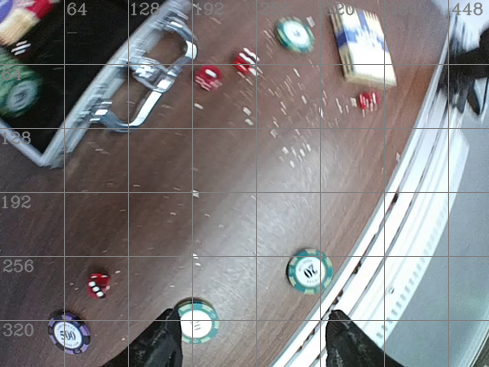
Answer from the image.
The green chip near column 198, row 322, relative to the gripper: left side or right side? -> left
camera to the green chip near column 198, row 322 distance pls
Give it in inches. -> 7.5
